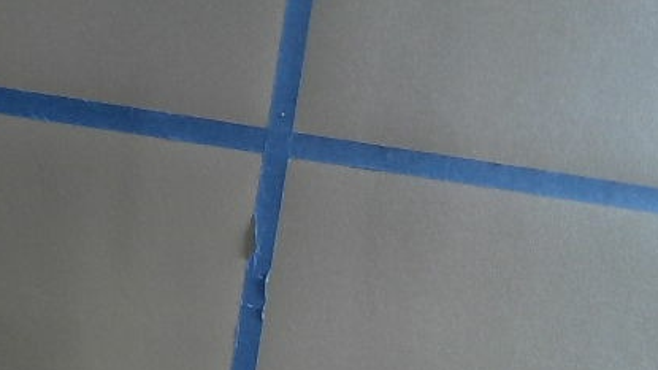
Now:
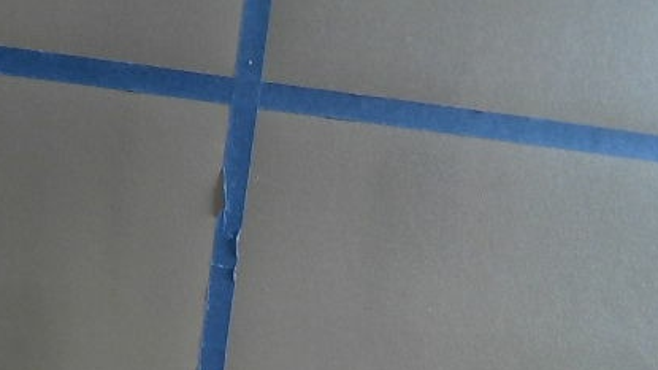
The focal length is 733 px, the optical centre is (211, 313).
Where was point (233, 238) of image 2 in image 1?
[263, 280]
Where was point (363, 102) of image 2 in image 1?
[389, 153]
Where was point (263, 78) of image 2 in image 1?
[295, 129]
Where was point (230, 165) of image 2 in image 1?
[261, 211]
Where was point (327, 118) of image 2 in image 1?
[354, 168]
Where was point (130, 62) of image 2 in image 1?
[169, 112]
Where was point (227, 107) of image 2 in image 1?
[260, 155]
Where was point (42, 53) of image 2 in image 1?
[86, 101]
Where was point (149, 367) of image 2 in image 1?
out of view
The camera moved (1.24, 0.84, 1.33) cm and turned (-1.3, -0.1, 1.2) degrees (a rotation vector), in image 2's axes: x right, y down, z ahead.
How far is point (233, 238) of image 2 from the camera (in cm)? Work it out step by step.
In image 1: (263, 280)
Lens distortion: small
Corrected for the turn = (263, 280) rotated by (1.3, 0.1, -1.2) degrees = (263, 262)
Disparity in x = 263 − 233 = 30 px
Pixels from centre = 263 − 211 = 52 px
Depth = (focal length × move right − pixels from centre × move ahead) / disparity = (733 × 1.24 − 52 × 1.33) / 30 = (908.92 − 69.16) / 30 = 839.76 / 30 = 28.0 cm
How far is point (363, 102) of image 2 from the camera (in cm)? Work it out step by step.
In image 1: (389, 153)
Lens distortion: small
Corrected for the turn = (389, 153) rotated by (1.3, 0.1, -1.2) degrees = (388, 132)
Disparity in y = 132 − 102 = 30 px
Pixels from centre = 132 − 313 = -181 px
Depth = (focal length × move down − pixels from centre × move ahead) / disparity = (733 × 0.84 − (-181) × 1.33) / 30 = (615.72 − (-240.73)) / 30 = 856.45 / 30 = 28.5 cm
